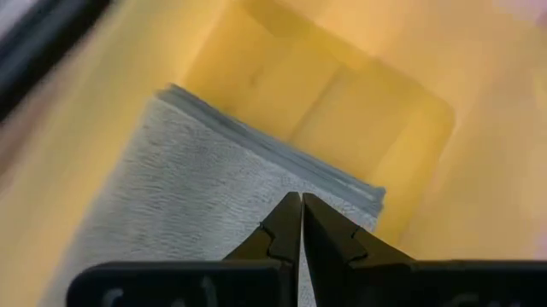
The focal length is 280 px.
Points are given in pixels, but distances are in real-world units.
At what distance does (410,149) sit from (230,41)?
0.135 metres

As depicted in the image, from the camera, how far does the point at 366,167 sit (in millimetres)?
177

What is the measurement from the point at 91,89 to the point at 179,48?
56 millimetres

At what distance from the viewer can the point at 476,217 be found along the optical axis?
183mm

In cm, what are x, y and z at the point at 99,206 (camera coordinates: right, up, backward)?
(-9.1, -2.6, -14.1)

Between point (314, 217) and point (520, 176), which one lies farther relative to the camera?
point (520, 176)

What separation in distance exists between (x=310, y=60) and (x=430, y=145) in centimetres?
9.7

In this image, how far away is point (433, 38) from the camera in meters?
0.187

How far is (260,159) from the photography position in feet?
0.498

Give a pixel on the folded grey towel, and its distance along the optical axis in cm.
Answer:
(197, 196), 14.6 cm

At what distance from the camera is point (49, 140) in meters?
0.156

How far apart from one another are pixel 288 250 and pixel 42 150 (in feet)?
0.544

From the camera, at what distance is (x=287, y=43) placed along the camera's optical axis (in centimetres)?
17.4

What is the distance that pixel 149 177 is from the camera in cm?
14.4

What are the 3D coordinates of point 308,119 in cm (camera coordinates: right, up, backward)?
(2.1, 2.3, -17.4)

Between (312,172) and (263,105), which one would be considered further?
(263,105)

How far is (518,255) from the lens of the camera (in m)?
0.185

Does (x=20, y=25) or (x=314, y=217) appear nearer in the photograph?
(x=314, y=217)
